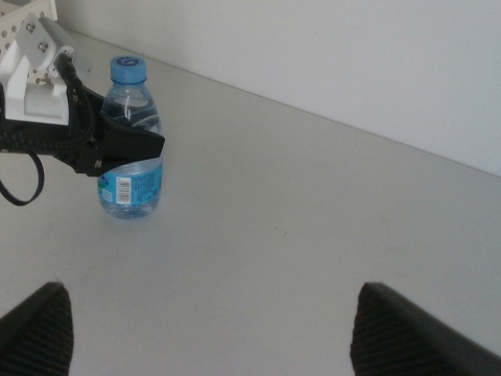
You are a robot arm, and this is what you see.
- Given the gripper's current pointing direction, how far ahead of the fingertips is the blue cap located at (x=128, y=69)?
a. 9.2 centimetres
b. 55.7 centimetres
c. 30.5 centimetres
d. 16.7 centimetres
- c
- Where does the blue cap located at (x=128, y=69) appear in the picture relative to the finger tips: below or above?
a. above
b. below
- a
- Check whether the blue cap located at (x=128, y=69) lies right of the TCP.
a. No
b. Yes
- a
